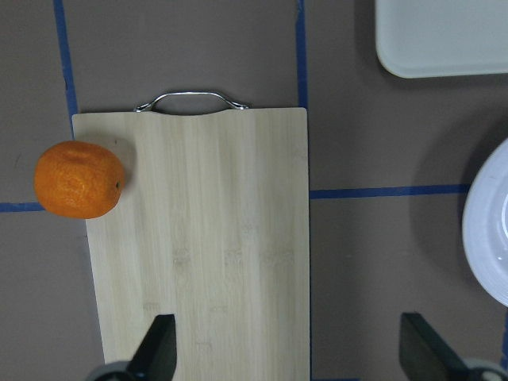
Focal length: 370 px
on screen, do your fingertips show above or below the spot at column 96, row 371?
above
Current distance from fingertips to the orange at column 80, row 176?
24.0 cm
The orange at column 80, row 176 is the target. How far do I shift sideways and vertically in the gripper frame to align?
left: 16.5 cm, up: 5.4 cm
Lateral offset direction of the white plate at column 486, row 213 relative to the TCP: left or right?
right
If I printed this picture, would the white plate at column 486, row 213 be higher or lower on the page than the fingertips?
higher
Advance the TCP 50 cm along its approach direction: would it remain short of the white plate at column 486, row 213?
no
